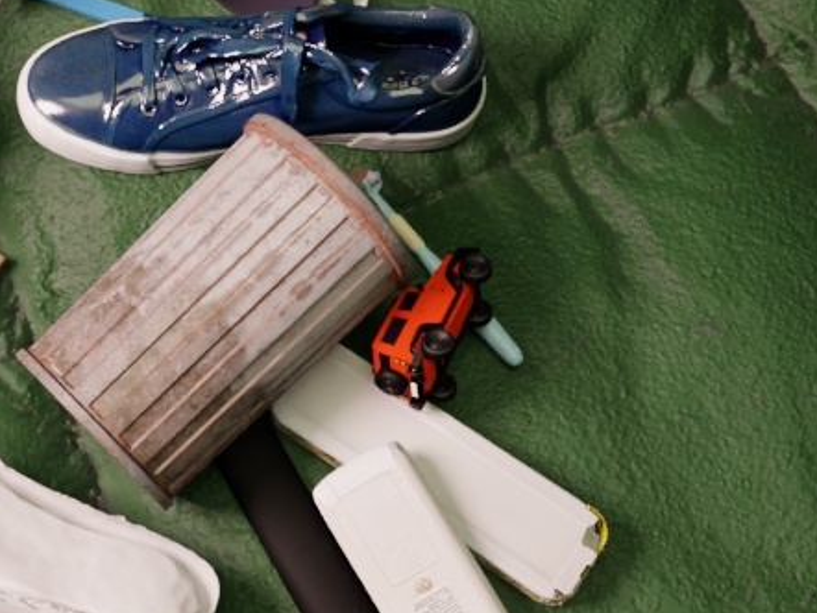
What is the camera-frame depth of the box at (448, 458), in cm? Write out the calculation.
Edge pixels: (299, 379), (586, 572)
Physical size across the view ≈ 20.1 cm
Apparent size = √((586 − 299)² + (572 − 379)²) = 346 px
Focal length ≈ 1700 px
Distance = focal length × physical size ÷ apparent size = 1700 × 20.1 ÷ 346 = 98.8 cm
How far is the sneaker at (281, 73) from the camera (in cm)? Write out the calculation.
Edge pixels: (16, 105), (485, 72)
Physical size across the view ≈ 28.6 cm
Apparent size = √((485 − 16)² + (105 − 72)²) = 470 px
Distance = focal length × physical size ÷ apparent size = 1700 × 28.6 ÷ 470 = 103.4 cm
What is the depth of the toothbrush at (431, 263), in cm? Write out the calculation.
Edge pixels: (364, 173), (520, 366)
Physical size across the view ≈ 15.2 cm
Apparent size = √((520 − 364)² + (366 − 173)²) = 248 px
Distance = focal length × physical size ÷ apparent size = 1700 × 15.2 ÷ 248 = 104.2 cm
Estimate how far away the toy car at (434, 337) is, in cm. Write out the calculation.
Edge pixels: (473, 247), (397, 398)
Physical size across the view ≈ 9.8 cm
Apparent size = √((473 − 397)² + (398 − 247)²) = 169 px
Distance = focal length × physical size ÷ apparent size = 1700 × 9.8 ÷ 169 = 98.6 cm
